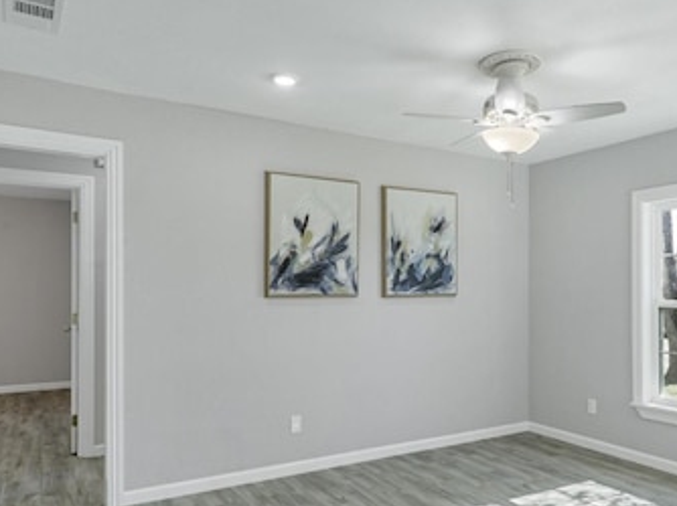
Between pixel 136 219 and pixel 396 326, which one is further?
pixel 396 326

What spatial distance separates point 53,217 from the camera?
8.36m

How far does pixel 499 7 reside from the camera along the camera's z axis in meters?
2.42

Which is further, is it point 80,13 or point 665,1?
point 80,13

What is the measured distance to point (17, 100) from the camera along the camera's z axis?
11.5ft

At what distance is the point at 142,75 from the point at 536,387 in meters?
3.97

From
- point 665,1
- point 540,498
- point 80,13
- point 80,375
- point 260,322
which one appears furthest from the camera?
point 80,375

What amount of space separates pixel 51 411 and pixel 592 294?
226 inches

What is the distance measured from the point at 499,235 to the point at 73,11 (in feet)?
11.8

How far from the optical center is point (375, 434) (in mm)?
4431

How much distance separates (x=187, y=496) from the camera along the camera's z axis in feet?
12.3

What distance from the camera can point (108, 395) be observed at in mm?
3612

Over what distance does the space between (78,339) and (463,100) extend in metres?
3.50

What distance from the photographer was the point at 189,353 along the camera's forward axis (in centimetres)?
384

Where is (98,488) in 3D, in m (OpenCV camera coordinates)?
(-1.56, 1.58, 4.01)

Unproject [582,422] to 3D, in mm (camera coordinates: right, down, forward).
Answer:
(2054, 1418, 4578)

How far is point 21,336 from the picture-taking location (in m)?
8.10

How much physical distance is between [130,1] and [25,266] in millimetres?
6560

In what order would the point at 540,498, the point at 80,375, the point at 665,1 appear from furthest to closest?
the point at 80,375 → the point at 540,498 → the point at 665,1

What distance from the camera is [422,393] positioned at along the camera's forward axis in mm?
4642

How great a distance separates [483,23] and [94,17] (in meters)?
1.71

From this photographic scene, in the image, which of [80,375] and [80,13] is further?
[80,375]

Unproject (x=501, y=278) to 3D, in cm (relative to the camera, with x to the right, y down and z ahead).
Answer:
(149, 23, 507)
